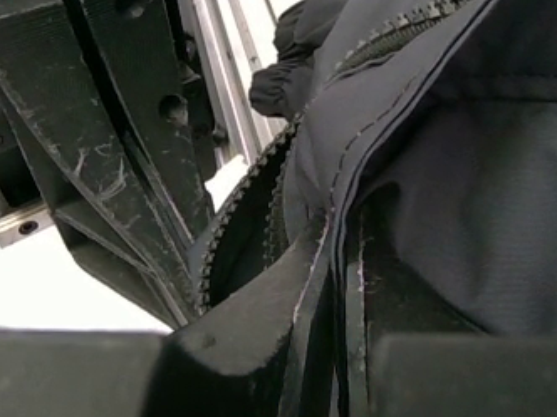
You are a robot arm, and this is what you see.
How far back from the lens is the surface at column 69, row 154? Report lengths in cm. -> 19.1
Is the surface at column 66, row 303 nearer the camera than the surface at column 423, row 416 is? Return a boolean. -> false
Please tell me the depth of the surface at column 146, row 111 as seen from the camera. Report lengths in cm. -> 19.7
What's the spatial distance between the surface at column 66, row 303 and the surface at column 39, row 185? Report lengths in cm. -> 26.7
